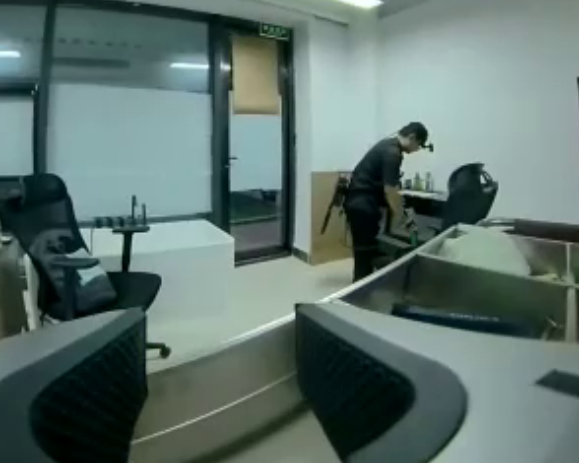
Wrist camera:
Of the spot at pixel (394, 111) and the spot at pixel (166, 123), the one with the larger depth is the spot at pixel (394, 111).
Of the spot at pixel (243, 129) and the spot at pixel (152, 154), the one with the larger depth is the spot at pixel (243, 129).
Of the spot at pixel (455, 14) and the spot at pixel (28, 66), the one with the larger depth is the spot at pixel (455, 14).
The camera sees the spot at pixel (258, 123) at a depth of three hundred twenty-three centimetres.
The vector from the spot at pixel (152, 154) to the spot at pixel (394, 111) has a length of two hundred ninety-four centimetres.
